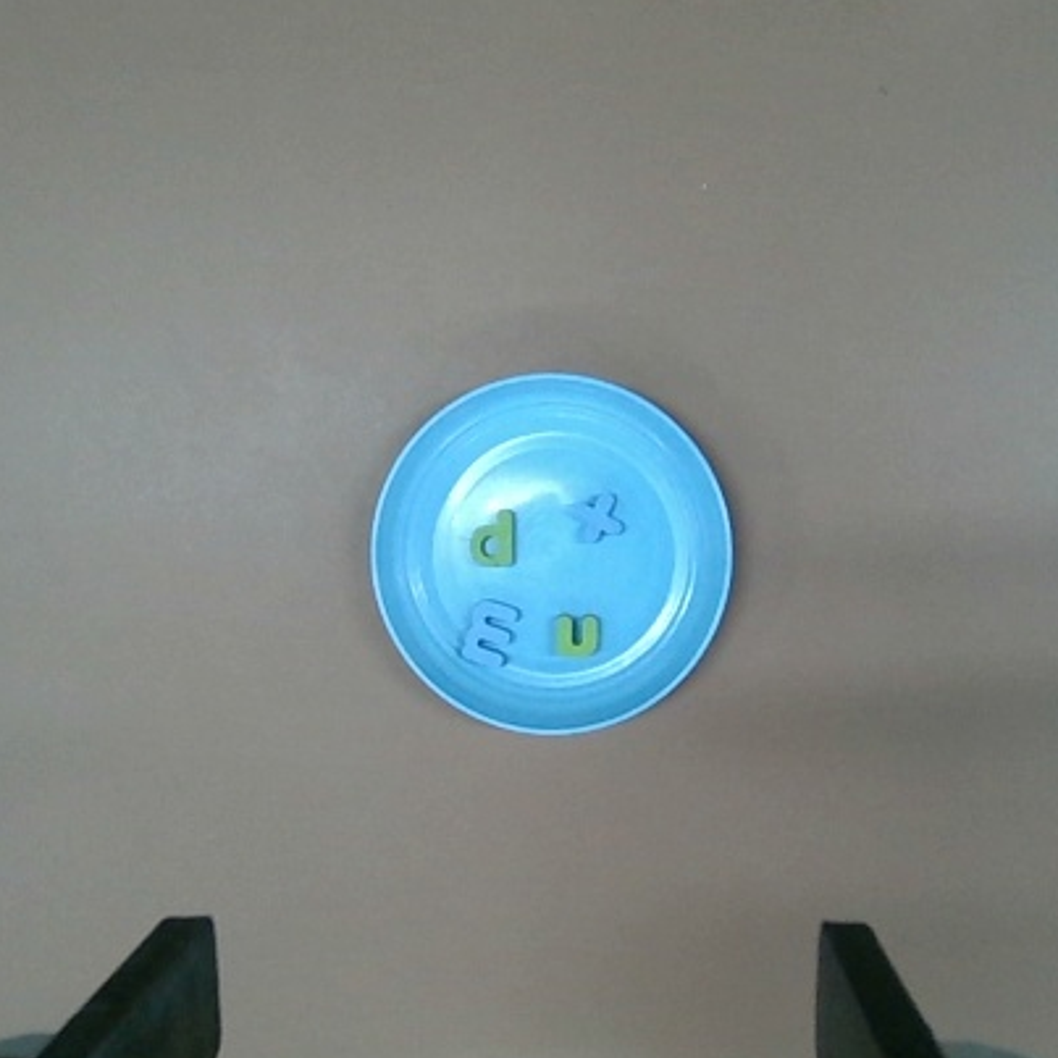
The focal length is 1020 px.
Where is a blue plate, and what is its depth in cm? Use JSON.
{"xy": [555, 552], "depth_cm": 58.3}
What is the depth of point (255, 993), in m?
0.624
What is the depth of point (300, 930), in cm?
61.8
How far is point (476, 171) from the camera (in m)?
0.569
